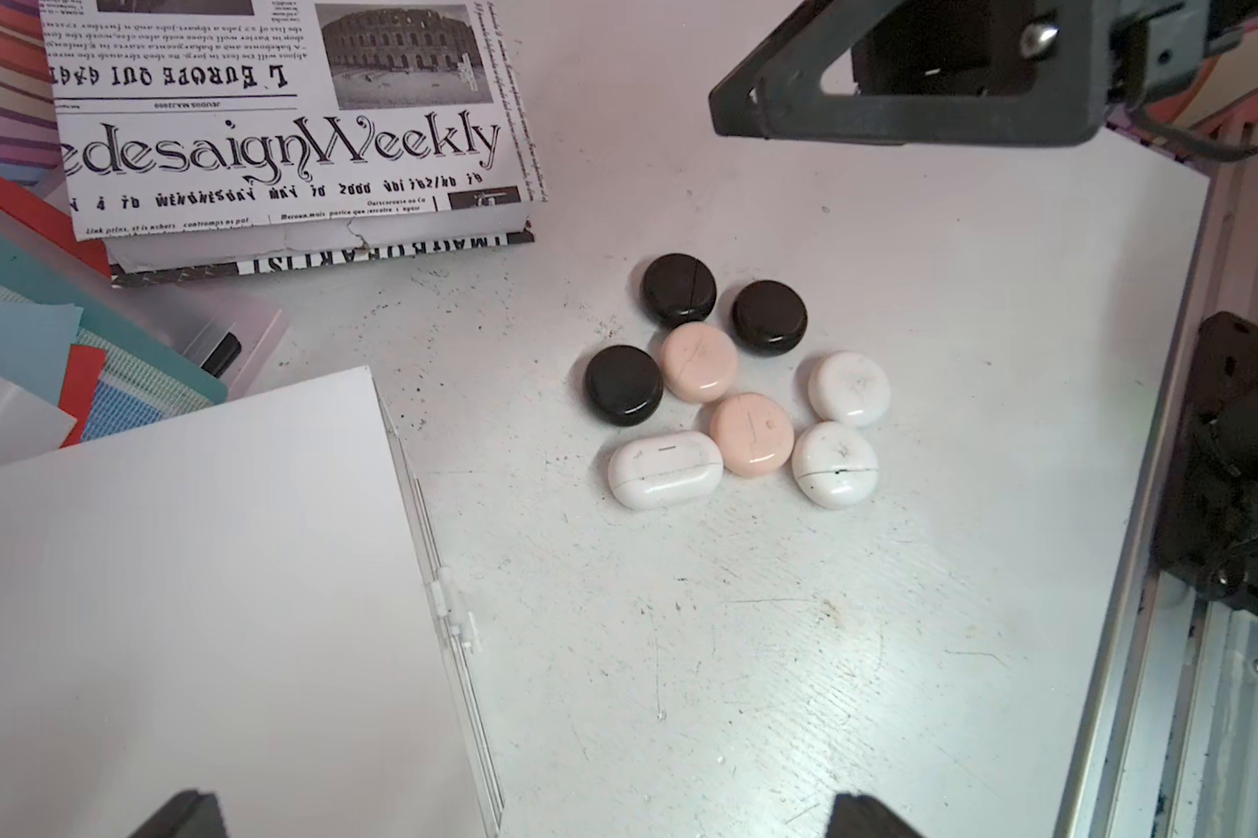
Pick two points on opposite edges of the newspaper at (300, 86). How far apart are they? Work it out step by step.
True span: about 25.1 cm
Opposite edges: (56, 105), (513, 71)
Apparent span = sqrt((513 - 56)^2 + (105 - 71)^2) = 458 px
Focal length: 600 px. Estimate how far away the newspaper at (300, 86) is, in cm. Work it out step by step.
Depth = focal length * true span / apparent span = 600 * 25.1 / 458 = 32.9 cm
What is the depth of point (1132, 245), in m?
0.443
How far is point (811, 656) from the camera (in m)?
0.330
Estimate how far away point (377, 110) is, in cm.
35.3
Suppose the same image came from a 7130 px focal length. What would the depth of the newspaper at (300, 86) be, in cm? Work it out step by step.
Depth = focal length * true span / apparent span = 7130 * 25.1 / 458 = 390.7 cm
